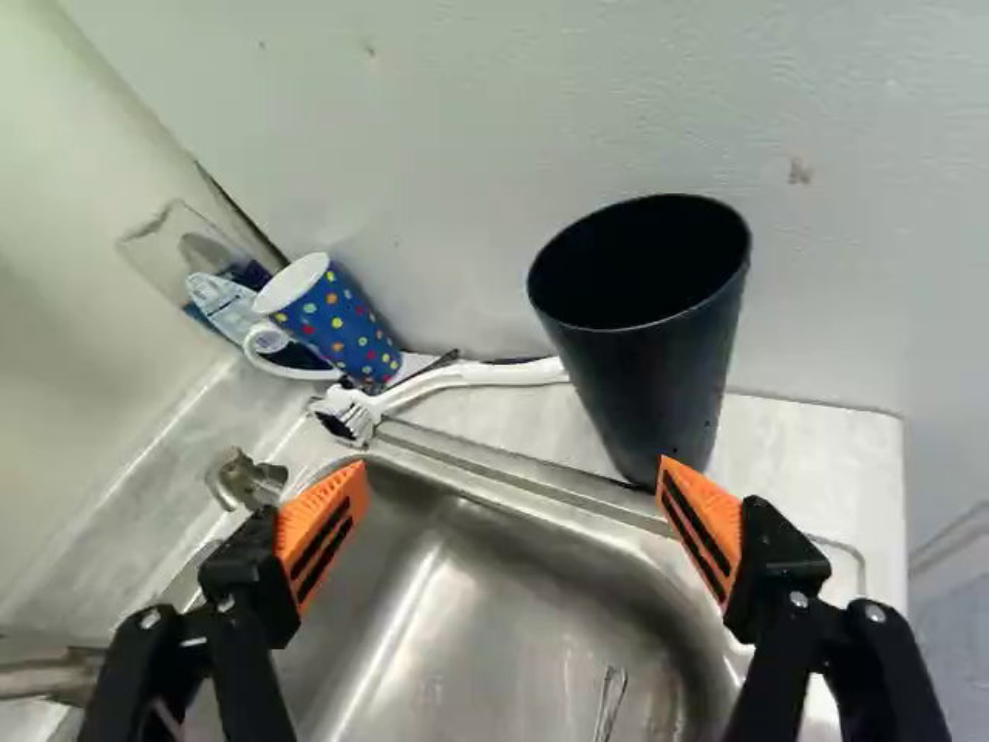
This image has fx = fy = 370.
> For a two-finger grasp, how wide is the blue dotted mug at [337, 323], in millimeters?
83
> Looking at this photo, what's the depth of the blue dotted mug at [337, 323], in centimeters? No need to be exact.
37
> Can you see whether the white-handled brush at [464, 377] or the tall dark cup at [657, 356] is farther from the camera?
white-handled brush
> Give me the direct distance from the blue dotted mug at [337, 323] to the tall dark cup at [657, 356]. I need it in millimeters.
329
